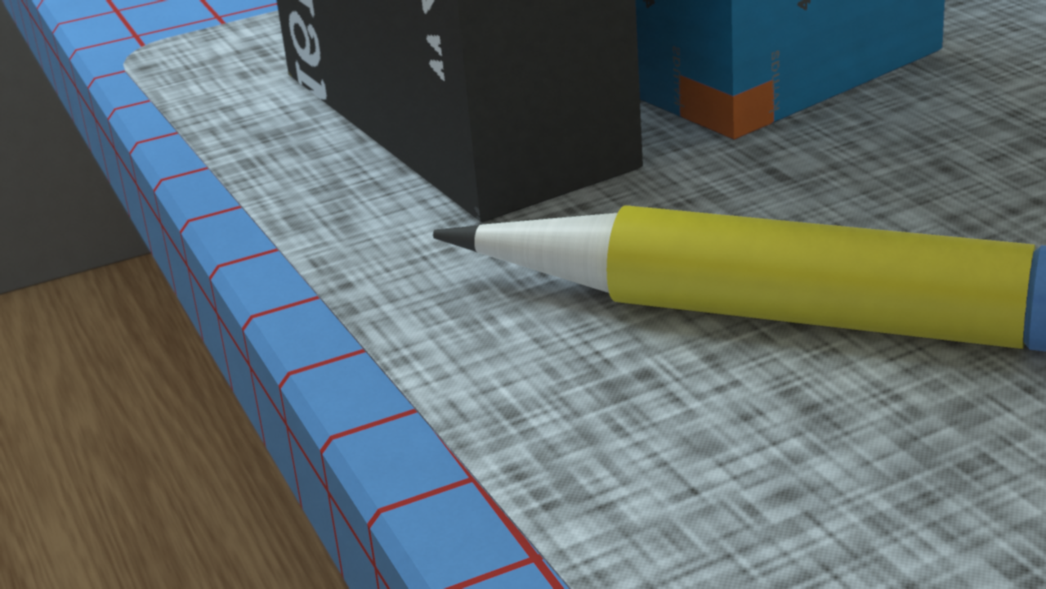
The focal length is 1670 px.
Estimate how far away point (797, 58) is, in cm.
34.5
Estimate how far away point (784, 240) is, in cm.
27.3
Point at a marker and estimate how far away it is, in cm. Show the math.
Location: (788, 271)
Edges: (736, 314), (748, 217)
Size in the image = √((748 - 736)² + (314 - 217)²) = 98 px
Real size ≈ 1.6 cm
Distance from the camera = focal length · real size / size in the image = 1670 · 1.6 / 98 = 27.3 cm
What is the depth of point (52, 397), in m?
1.726
